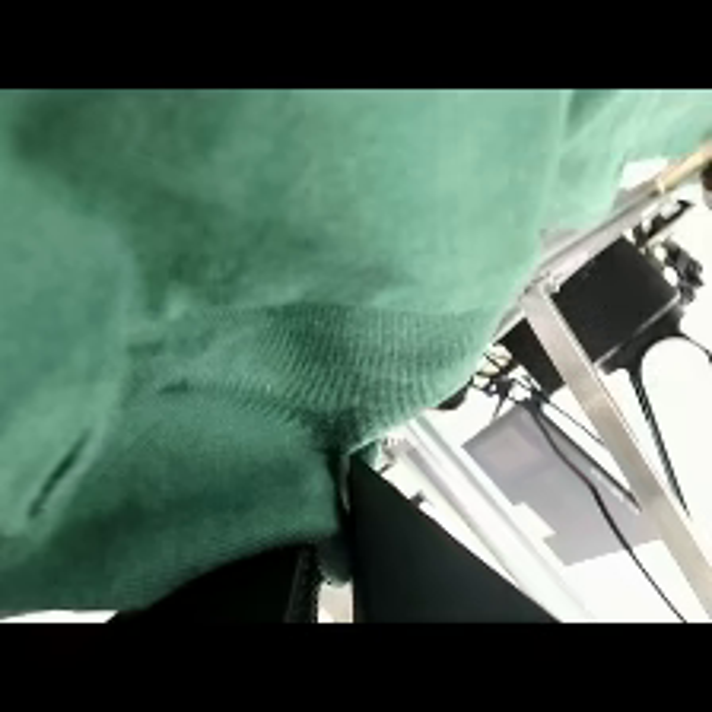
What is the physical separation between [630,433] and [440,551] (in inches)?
13.83

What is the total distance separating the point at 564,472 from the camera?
1.45 meters

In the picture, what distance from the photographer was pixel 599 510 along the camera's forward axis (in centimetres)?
144.0

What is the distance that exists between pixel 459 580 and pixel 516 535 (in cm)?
24.2

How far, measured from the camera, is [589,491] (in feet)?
4.70

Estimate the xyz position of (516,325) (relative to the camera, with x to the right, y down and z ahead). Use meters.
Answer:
(0.160, -0.037, 0.660)

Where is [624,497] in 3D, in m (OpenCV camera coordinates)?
(0.531, 0.235, 1.383)

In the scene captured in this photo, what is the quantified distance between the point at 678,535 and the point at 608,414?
7.6 centimetres

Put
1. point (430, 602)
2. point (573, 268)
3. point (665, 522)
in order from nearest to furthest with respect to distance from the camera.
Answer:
1. point (430, 602)
2. point (665, 522)
3. point (573, 268)

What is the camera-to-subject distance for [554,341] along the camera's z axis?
0.47 m

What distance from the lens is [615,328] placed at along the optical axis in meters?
0.61

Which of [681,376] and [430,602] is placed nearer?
[430,602]

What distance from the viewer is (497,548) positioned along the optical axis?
34.1cm

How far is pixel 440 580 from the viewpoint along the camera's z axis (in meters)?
0.11

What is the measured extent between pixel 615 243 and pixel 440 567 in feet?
1.86

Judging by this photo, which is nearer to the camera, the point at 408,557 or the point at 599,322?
the point at 408,557

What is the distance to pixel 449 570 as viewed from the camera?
11.5cm

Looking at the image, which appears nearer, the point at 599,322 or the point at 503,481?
the point at 599,322

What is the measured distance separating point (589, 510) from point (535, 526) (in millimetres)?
149

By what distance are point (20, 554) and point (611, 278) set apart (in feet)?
1.87

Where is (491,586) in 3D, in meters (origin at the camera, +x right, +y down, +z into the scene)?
(0.023, 0.032, 0.112)

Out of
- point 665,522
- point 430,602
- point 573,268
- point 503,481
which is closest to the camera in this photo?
point 430,602

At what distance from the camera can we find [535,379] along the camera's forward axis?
677 mm
